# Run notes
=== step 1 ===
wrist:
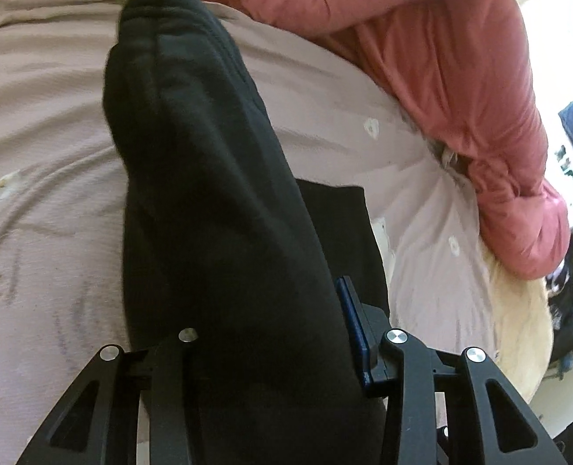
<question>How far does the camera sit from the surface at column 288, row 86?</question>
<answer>Roughly 33.1cm</answer>
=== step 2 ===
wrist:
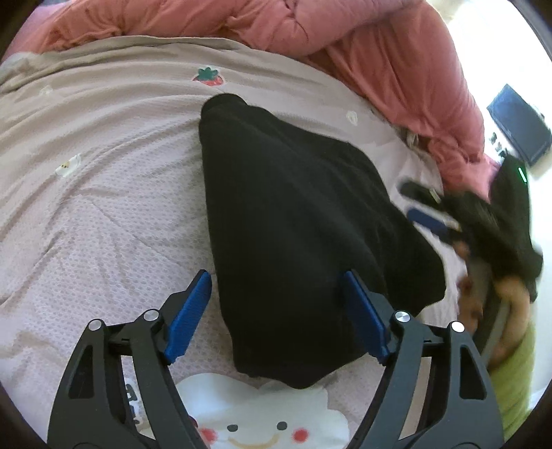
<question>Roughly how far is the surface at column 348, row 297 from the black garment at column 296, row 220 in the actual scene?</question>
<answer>Roughly 5.1cm</answer>
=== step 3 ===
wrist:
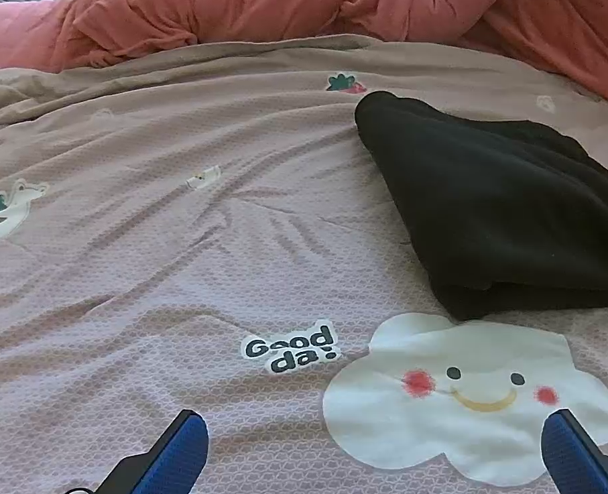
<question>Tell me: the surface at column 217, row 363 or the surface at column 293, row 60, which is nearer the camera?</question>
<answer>The surface at column 217, row 363</answer>
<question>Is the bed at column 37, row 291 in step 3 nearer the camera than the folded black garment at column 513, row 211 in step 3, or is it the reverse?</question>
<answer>The folded black garment</answer>
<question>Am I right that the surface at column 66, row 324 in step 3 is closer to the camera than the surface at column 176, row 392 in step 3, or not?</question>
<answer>No</answer>
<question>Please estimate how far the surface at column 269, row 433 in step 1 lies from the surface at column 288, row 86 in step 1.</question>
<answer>Roughly 37.2cm</answer>
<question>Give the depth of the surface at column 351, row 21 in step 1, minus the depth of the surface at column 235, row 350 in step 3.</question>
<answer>11.7cm</answer>
